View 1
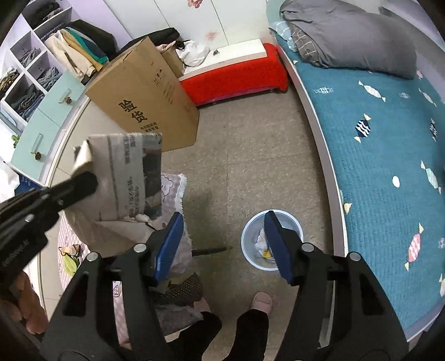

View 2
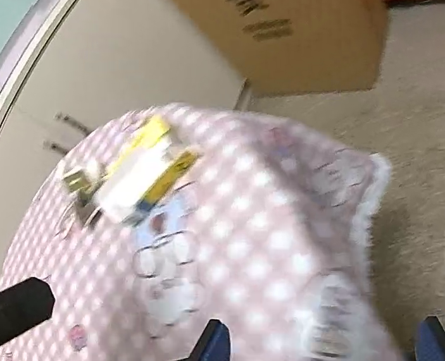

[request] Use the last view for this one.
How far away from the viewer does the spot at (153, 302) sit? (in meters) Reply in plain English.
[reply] Close to 0.310 m.
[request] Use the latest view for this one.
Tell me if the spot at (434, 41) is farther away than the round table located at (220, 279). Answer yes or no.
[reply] yes
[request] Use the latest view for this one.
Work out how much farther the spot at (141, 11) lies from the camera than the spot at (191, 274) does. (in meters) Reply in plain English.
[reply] 0.717 m more distance.
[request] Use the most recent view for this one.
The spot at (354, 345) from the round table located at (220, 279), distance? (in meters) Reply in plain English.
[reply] Close to 0.108 m.
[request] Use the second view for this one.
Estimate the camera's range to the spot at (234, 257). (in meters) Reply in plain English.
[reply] Depth: 0.277 m.
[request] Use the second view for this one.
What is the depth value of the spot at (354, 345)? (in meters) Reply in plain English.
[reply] Estimated at 0.211 m.
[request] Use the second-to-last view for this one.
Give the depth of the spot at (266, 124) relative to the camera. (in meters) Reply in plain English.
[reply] About 1.175 m.
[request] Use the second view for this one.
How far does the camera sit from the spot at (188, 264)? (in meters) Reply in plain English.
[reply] Estimated at 0.302 m.
